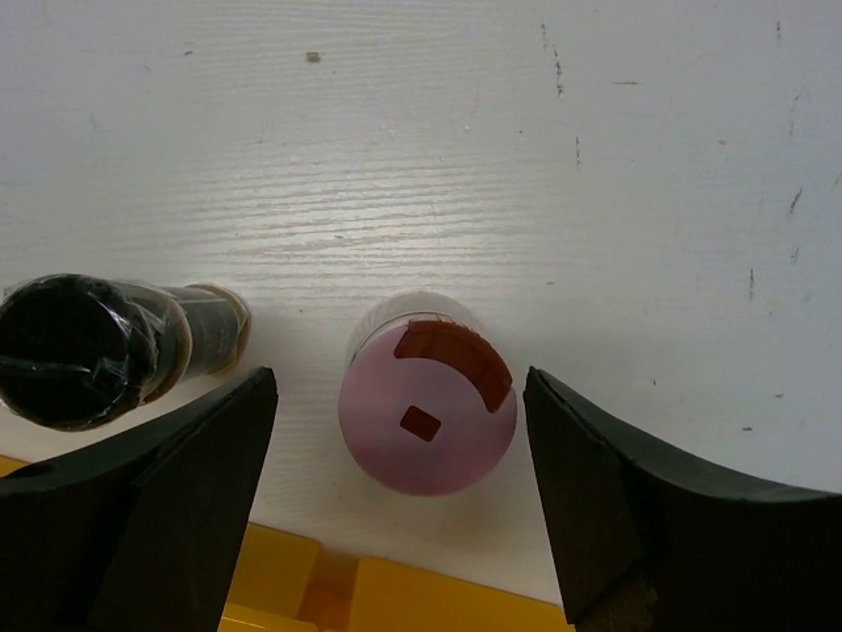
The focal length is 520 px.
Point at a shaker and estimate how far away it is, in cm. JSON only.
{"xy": [426, 421], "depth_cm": 13.3}
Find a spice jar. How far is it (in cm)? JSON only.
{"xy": [80, 349], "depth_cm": 13.0}
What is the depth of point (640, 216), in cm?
24.0
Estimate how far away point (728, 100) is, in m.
0.24
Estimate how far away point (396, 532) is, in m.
0.24
